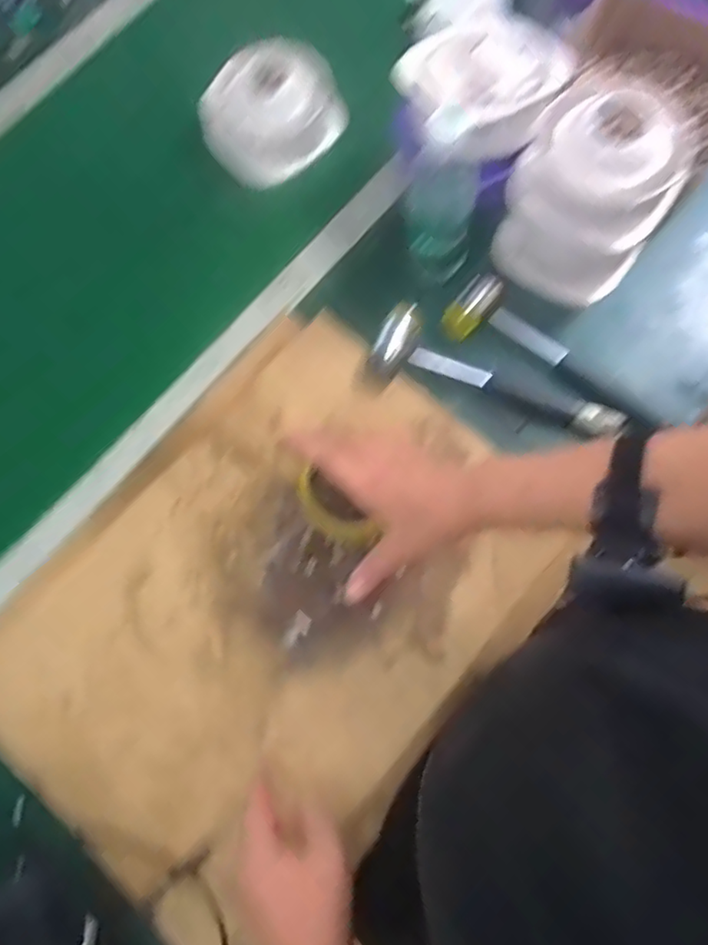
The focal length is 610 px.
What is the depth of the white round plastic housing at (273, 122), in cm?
69.4
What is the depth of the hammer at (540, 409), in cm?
59.7
